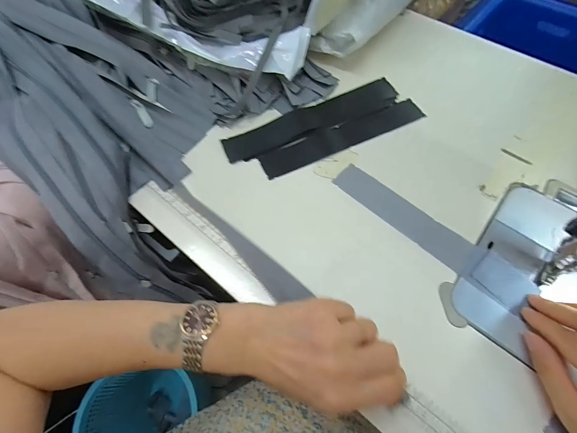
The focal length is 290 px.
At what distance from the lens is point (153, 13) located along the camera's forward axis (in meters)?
0.36

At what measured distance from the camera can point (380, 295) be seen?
0.28 meters

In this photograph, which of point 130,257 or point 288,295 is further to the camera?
point 130,257

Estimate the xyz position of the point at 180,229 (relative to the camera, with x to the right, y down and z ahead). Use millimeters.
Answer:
(-118, 15, 315)

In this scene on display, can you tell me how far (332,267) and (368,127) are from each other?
0.620 feet

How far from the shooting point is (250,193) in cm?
33.0

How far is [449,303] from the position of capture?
0.896 ft

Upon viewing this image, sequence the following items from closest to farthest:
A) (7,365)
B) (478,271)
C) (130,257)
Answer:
(7,365)
(478,271)
(130,257)

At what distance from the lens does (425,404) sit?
0.24 m

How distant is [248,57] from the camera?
1.155 ft

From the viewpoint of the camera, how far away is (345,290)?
297 millimetres

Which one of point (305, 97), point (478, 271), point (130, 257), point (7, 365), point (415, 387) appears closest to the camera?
point (7, 365)

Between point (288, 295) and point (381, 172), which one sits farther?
point (381, 172)

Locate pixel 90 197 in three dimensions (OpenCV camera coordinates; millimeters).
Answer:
(-215, -21, 312)

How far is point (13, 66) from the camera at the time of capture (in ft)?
1.14

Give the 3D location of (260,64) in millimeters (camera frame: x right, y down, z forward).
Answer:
(-34, -185, 351)

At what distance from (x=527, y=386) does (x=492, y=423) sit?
4.5cm

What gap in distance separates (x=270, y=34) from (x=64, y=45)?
283 mm

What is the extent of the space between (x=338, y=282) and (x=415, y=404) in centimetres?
12.0

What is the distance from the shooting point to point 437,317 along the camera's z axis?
267 millimetres

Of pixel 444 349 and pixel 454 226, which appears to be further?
pixel 454 226

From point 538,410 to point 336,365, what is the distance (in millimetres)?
183

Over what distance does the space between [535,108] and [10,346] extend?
1.966 ft
